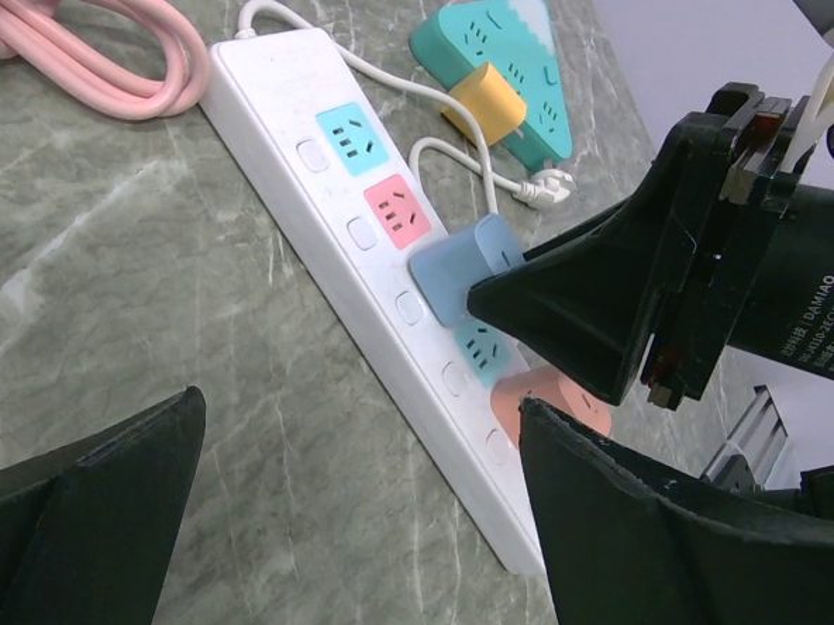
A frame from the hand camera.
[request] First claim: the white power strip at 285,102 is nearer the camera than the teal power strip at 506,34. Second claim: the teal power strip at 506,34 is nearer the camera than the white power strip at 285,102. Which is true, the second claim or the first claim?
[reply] the first claim
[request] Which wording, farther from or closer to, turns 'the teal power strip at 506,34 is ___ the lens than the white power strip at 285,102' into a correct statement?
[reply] farther from
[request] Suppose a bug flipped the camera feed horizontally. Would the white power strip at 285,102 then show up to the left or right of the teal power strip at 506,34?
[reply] right
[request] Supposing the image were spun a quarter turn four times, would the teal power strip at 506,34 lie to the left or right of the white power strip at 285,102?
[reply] right
